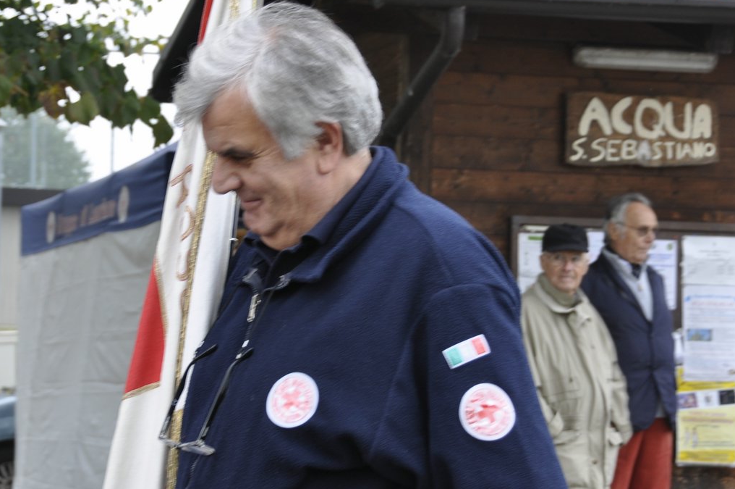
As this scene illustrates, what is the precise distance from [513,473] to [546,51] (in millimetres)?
4940

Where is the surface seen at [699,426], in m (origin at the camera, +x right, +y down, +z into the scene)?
(1.75, 0.96, 6.42)

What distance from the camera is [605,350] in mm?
5677

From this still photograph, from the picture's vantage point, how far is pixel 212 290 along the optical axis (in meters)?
2.64

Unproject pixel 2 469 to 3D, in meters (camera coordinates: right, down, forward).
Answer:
(-3.08, 1.90, 9.85)

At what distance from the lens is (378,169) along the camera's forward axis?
196 cm

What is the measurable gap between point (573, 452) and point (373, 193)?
12.3ft

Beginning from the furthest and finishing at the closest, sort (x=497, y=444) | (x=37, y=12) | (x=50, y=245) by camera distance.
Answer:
(x=50, y=245), (x=37, y=12), (x=497, y=444)

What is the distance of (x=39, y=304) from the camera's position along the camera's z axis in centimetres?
867

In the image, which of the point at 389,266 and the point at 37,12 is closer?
the point at 389,266

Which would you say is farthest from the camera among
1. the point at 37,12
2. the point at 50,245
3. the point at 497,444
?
the point at 50,245

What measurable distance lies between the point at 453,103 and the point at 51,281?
3.61 meters

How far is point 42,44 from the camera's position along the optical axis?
220 inches

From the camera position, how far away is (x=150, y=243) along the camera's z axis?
677 cm

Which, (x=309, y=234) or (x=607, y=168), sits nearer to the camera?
(x=309, y=234)

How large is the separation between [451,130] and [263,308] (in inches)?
171

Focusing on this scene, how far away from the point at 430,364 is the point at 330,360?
0.16 metres

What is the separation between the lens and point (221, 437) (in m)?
1.90

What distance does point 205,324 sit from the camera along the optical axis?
102 inches

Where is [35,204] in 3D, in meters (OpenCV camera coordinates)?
(-2.55, -0.31, 9.04)

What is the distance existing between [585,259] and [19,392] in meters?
5.00

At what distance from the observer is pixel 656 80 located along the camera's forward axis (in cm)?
652

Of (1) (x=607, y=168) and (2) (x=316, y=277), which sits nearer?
(2) (x=316, y=277)
